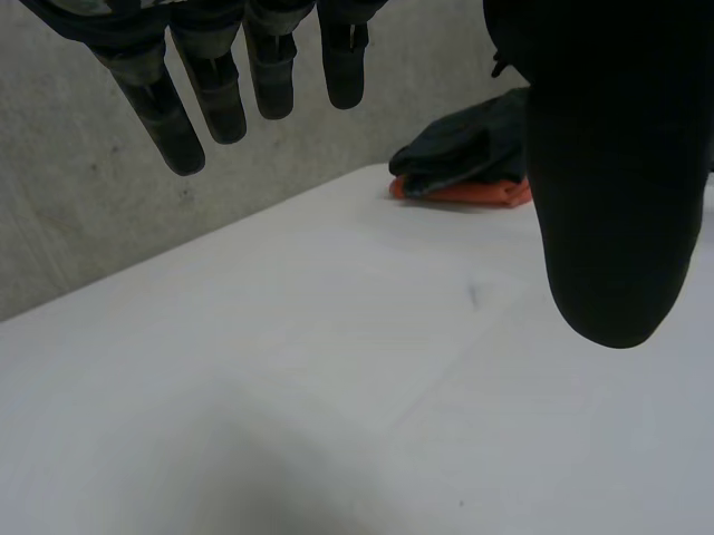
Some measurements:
Can you tell how far the dark cloth at (463, 144) is from the camera? No need to be exact. Tell me briefly.
60 centimeters from the camera.

Report the depth value at the spot at pixel (428, 181). No need to be exact. Tell me briefly.
Depth: 64 centimeters.

Is the spot at pixel (134, 455) more distant from the camera than 10 centimeters? Answer yes or no.
Yes

Which one's further back, the spot at pixel (388, 408) or the spot at pixel (172, 303)? Tell me briefly.
The more distant is the spot at pixel (172, 303).

Is the spot at pixel (638, 505) more in the foreground than the spot at pixel (66, 460)? Answer yes or no.
Yes

